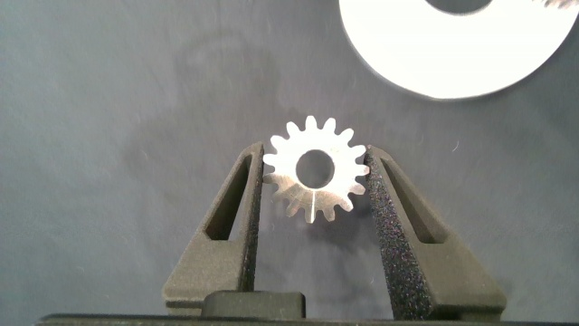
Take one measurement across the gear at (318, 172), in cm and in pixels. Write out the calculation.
Actual size: about 3.9 cm
Edge pixels: (286, 129), (347, 210)
Size in the image = sqrt((347 - 286)^2 + (210 - 129)^2) = 101 px
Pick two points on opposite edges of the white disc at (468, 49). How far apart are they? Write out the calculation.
Actual size: about 11.9 cm
Edge pixels: (356, 49), (555, 49)
Size in the image = 555 - 356 = 199 px
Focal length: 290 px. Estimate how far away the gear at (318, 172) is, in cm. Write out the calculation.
Distance from the camera = focal length * actual size / size in the image = 290 * 3.9 / 101 = 11.2 cm
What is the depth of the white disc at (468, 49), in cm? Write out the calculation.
Distance from the camera = focal length * actual size / size in the image = 290 * 11.9 / 199 = 17.3 cm
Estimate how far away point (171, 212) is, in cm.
19.0
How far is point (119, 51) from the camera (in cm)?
19.8
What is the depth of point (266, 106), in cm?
19.0
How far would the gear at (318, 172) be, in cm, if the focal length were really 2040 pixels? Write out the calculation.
Distance from the camera = focal length * actual size / size in the image = 2040 * 3.9 / 101 = 78.8 cm
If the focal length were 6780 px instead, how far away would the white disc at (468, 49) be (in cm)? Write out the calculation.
Distance from the camera = focal length * actual size / size in the image = 6780 * 11.9 / 199 = 405.4 cm
